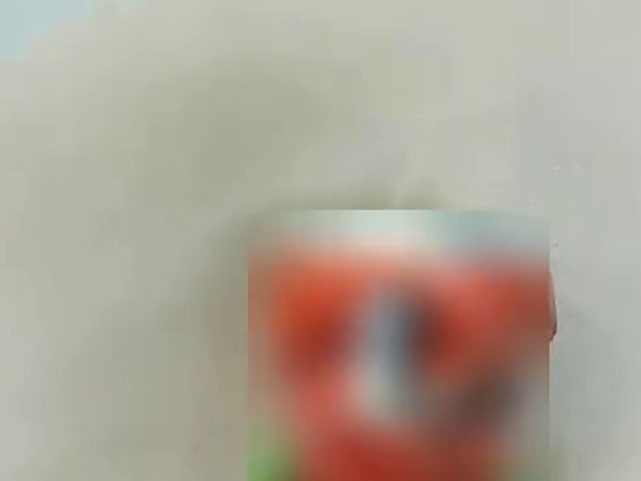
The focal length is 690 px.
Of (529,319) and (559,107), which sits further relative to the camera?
(559,107)

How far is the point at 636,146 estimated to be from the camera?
0.144 m

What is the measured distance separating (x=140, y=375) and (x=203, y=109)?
2.46 inches

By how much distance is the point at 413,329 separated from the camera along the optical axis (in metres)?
0.101

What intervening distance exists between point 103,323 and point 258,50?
0.234ft

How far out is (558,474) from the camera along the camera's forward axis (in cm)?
15.2

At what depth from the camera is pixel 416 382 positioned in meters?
0.101

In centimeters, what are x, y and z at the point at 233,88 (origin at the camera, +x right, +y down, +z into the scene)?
(-1.9, -3.3, 14.8)

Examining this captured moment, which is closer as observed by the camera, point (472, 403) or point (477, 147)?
point (472, 403)

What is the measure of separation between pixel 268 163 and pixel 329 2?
38 millimetres

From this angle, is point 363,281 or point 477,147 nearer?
point 363,281

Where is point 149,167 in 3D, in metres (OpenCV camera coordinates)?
(-0.038, -0.017, 0.151)

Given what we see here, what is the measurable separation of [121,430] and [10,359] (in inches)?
1.31

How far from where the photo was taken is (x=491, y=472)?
0.328 ft

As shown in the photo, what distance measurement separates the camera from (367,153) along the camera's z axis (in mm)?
148

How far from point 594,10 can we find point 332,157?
6.8cm

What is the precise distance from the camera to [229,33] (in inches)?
5.78

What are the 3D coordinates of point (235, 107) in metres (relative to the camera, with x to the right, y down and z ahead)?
(-0.018, -0.029, 0.149)

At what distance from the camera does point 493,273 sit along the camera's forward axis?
10.1cm

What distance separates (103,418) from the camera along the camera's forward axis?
15.8cm
